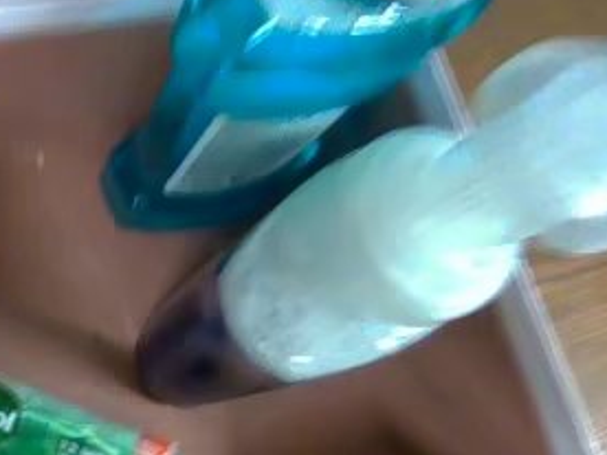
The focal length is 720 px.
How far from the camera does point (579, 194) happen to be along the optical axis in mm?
123

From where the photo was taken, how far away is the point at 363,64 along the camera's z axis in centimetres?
16.3

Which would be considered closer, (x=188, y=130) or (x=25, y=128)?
(x=188, y=130)

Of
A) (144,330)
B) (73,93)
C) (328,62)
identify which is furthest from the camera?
(144,330)

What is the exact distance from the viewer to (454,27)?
0.164 meters

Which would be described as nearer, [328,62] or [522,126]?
[522,126]

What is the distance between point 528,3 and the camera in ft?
1.271

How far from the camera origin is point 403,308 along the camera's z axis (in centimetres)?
15.3

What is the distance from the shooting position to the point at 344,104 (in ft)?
0.597

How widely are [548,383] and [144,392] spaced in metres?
0.128

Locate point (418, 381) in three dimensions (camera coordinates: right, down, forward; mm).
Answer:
(39, 54, 256)

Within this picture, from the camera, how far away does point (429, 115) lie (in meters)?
0.225

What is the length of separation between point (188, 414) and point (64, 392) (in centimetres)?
4.4

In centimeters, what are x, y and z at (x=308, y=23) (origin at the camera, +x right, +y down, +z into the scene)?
(0.0, -4.0, 14.8)

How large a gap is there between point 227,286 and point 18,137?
4.22 inches

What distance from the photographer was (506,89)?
0.435 feet

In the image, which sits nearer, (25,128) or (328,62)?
(328,62)

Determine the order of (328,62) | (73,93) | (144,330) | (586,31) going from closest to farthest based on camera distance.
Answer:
1. (328,62)
2. (73,93)
3. (144,330)
4. (586,31)

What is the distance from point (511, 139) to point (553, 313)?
222 millimetres

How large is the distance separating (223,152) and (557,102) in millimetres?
99

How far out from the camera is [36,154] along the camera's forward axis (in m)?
0.248

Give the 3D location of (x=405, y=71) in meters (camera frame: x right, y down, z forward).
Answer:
(0.023, -0.036, 0.177)

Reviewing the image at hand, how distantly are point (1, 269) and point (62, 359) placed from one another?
0.038m
